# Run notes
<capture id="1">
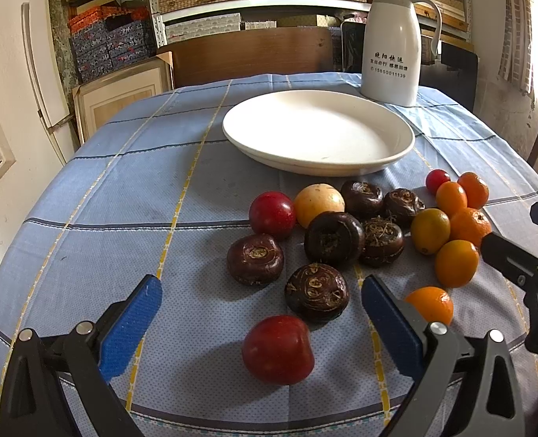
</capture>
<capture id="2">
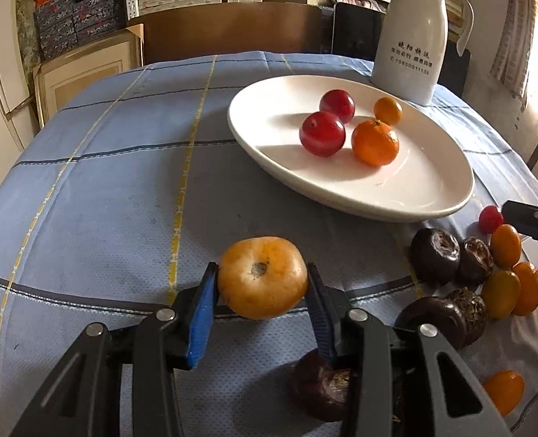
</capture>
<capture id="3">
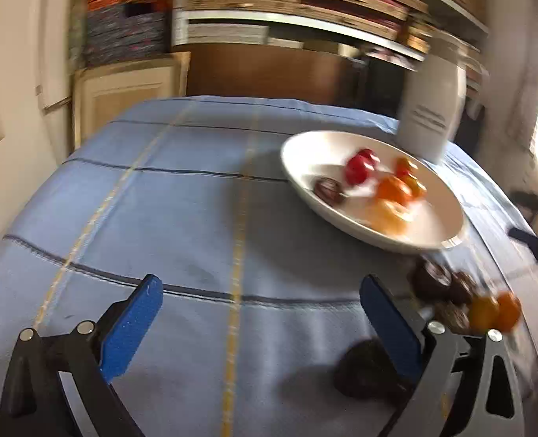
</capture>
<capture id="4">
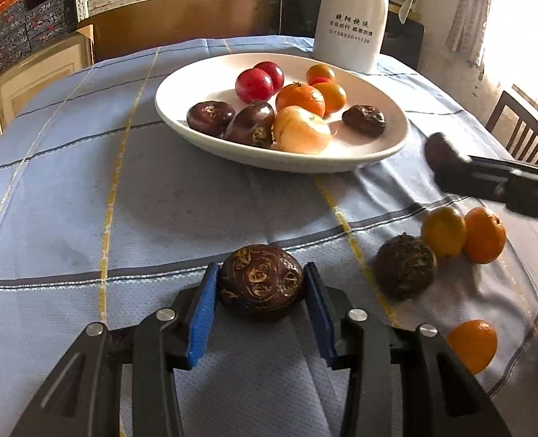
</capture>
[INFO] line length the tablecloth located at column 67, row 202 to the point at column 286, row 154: 17.6 cm
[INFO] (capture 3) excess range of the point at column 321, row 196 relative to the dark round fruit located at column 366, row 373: 12.0 cm
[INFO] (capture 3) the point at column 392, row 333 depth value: 7.6 cm
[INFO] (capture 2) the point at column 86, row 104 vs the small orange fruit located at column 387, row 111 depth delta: 5.9 cm
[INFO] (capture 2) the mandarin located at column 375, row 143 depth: 18.2 cm
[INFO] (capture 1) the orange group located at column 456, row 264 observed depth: 13.5 cm
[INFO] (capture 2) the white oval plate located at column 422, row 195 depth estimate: 18.7 cm
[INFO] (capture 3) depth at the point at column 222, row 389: 12.1 cm
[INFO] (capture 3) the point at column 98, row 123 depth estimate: 97.1 cm
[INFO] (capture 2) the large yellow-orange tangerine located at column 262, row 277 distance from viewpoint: 10.2 cm
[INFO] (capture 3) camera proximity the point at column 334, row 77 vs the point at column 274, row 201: The point at column 274, row 201
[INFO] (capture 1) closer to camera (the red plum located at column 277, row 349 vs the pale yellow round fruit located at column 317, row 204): The red plum
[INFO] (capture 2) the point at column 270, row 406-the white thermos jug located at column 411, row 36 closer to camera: The point at column 270, row 406
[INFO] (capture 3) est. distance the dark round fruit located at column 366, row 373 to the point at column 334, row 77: 125.4 cm
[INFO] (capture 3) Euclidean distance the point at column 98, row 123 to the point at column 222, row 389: 135.3 cm
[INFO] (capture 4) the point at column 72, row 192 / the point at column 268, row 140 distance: 16.8 cm
